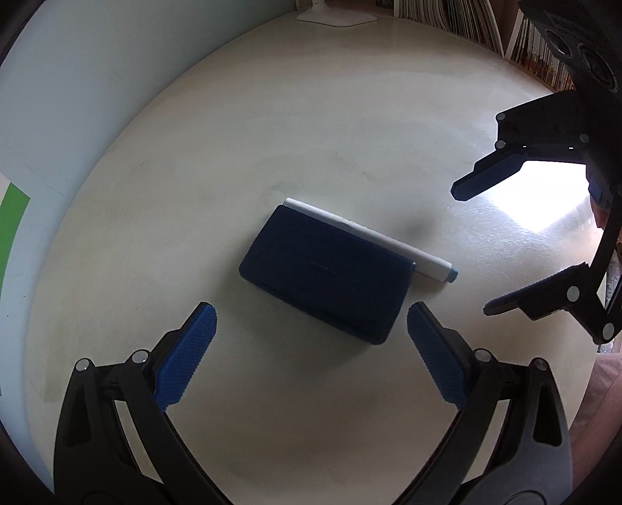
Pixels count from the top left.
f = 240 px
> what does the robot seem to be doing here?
reaching for items on a table
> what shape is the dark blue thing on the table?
it's a flat rectangle with rounded corners.
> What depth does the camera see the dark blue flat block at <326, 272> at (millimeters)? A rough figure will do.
It's roughly 122mm from the lens.
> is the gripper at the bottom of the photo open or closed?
it's open
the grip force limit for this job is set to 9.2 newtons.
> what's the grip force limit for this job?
9.2 newtons
